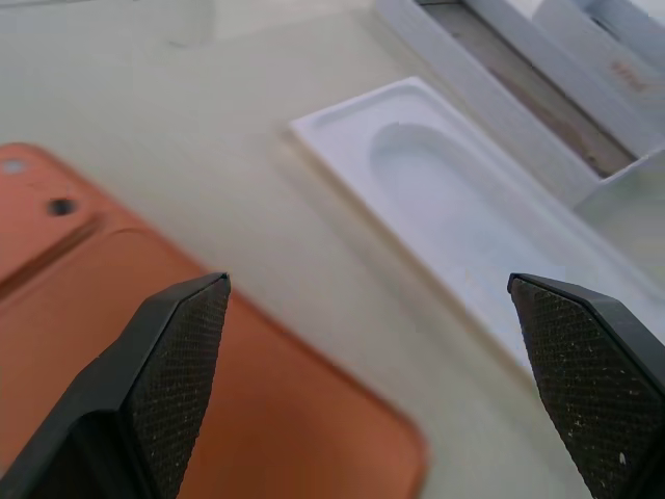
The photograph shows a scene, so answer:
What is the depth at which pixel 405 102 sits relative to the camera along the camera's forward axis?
0.723ft

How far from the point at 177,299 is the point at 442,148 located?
6.96 inches

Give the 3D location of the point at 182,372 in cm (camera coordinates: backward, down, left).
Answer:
(-7.2, 2.1, 2.7)

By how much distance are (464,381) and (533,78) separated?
9.32 inches

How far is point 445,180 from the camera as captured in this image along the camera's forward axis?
8.24 inches

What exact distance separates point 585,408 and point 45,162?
162 millimetres

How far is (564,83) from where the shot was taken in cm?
28.3

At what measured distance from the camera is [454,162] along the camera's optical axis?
0.712 ft

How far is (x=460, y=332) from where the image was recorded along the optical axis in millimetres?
162

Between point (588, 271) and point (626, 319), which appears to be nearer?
point (626, 319)

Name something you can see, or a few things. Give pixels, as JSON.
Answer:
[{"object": "phone", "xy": [282, 417]}]

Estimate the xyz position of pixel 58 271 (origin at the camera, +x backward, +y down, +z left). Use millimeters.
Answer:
(-118, 6, 80)

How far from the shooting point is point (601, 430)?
0.067m

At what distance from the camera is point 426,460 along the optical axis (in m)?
0.124

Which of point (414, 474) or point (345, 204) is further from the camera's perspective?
point (345, 204)

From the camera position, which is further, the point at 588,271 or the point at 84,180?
the point at 588,271

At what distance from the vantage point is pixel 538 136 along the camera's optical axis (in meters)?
0.236

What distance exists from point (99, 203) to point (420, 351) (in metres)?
0.121
